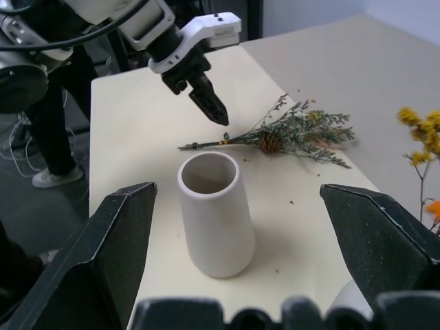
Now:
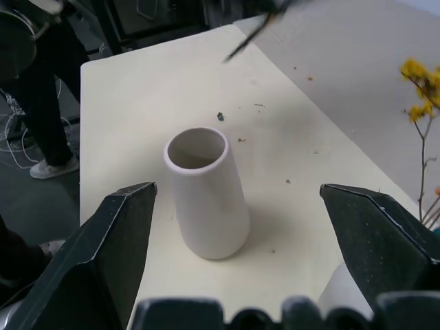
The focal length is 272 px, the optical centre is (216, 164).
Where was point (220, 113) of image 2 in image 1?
[226, 133]
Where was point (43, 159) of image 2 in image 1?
[46, 168]
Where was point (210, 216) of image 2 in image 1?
[219, 237]
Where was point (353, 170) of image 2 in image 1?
hidden
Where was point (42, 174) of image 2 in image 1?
[44, 183]
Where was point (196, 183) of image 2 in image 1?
[208, 207]
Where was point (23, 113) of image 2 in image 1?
[29, 123]
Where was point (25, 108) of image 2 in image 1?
[32, 118]
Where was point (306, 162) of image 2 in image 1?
[309, 184]
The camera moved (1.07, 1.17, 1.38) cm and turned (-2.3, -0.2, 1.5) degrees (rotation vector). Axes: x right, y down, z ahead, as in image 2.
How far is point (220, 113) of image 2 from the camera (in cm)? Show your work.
Same point in image 1: (226, 133)
Lens distortion: small
With the camera's turn undone = (226, 133) rotated by (2.3, 0.2, -1.5) degrees = (226, 122)
Parallax in y = 122 - 113 = 9 px, too small to triangulate
Estimated depth ~ 46.1 cm
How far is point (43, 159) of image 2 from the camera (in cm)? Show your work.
Same point in image 1: (46, 168)
Lens distortion: small
With the camera's turn undone = (46, 168) rotated by (2.3, 0.2, -1.5) degrees = (47, 162)
Parallax in x = 47 - 43 = 4 px, too small to triangulate
Estimated depth ~ 127.8 cm
